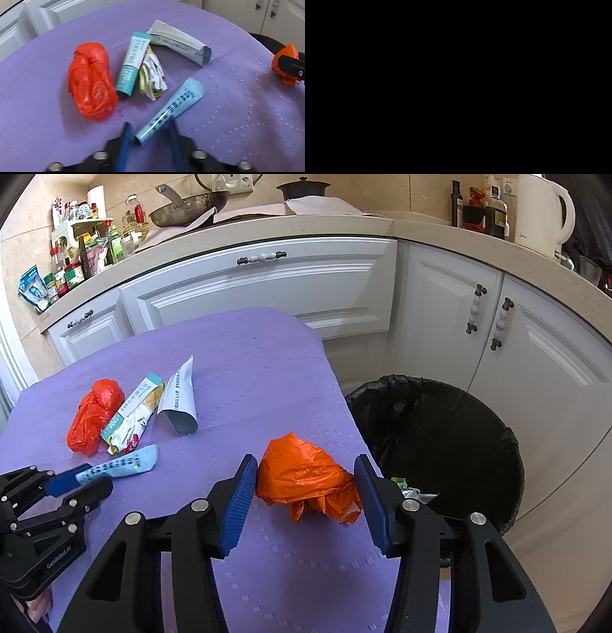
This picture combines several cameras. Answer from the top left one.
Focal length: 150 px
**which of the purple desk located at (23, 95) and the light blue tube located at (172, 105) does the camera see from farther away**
the purple desk

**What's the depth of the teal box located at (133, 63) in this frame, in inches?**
approximately 6.1 in

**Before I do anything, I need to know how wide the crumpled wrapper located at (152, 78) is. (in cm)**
approximately 2.5 cm

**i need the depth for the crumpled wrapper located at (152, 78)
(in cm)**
approximately 14.0 cm

